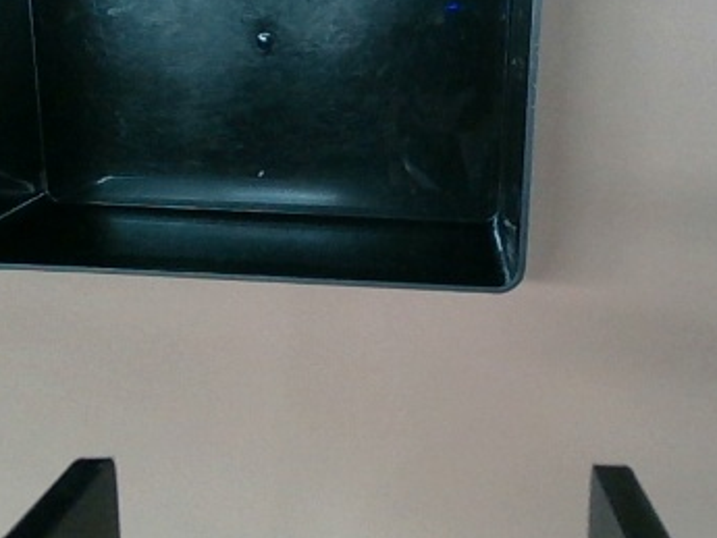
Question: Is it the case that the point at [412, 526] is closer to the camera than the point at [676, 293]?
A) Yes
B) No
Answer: B

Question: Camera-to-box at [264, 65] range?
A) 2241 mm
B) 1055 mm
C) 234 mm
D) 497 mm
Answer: D

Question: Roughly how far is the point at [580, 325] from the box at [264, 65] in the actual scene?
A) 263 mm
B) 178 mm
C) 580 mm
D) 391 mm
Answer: A

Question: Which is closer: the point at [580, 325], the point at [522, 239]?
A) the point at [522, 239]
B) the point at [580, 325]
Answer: A

